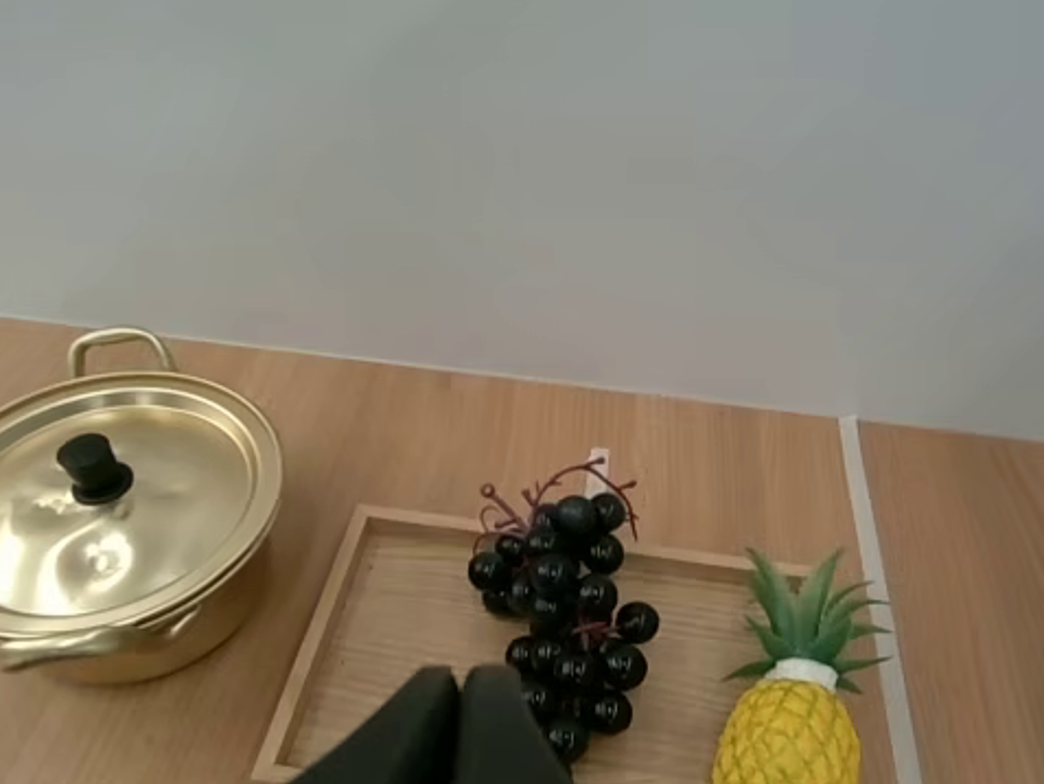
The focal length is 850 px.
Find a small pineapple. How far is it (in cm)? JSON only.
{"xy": [786, 750], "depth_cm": 39.8}
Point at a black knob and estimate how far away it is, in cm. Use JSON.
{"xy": [101, 476], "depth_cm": 44.2}
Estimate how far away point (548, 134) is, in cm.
52.5
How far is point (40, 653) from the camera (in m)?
0.39
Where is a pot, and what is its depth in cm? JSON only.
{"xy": [154, 491], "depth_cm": 45.4}
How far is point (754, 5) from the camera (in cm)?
46.2
